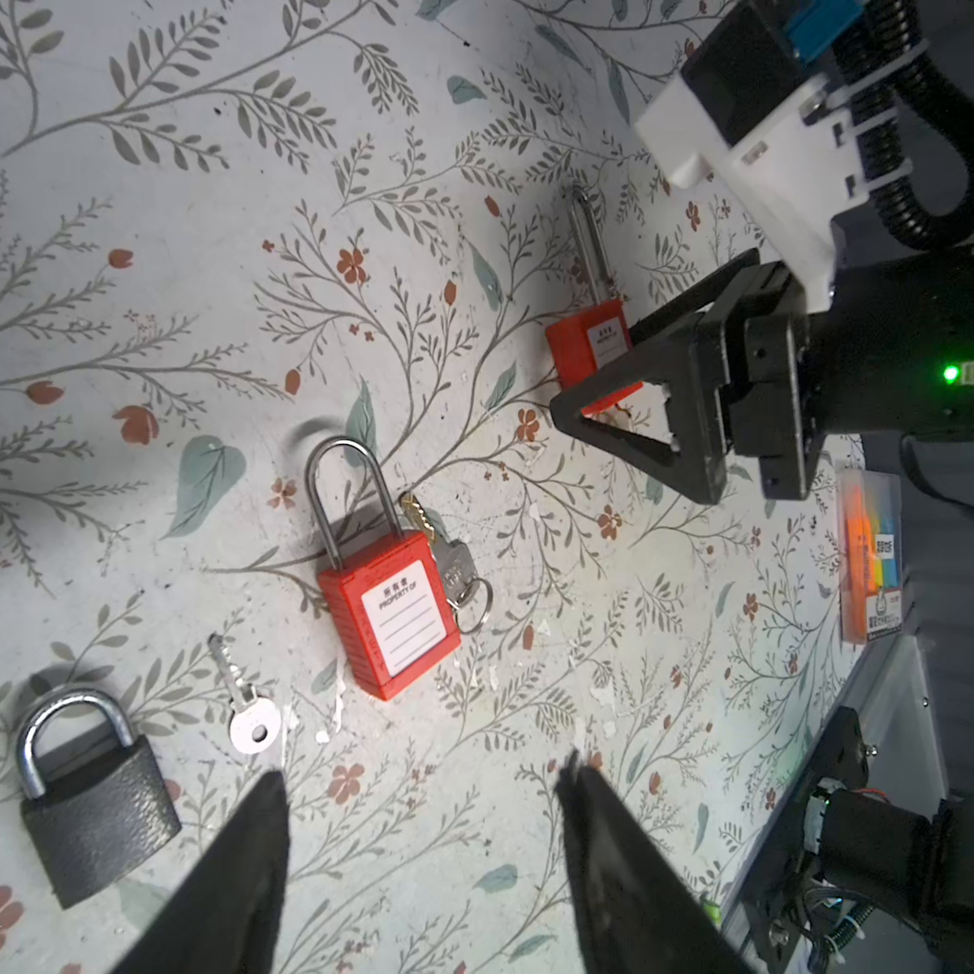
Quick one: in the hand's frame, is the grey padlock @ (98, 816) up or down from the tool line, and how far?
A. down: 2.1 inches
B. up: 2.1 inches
A.

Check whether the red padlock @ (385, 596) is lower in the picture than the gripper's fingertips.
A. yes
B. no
B.

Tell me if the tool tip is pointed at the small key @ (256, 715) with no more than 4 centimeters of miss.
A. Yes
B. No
B.

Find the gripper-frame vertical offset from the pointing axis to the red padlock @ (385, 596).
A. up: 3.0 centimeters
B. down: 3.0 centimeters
B.

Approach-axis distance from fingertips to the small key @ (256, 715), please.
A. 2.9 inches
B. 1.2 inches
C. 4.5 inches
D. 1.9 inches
A.

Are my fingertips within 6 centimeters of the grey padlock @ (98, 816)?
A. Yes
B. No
B.

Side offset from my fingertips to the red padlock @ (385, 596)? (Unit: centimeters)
left: 1.2 centimeters

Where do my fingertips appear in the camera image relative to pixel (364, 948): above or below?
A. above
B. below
A.

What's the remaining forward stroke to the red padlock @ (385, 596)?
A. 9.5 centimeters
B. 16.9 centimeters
A.

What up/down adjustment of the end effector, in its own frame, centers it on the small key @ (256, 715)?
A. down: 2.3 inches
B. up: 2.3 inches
A.

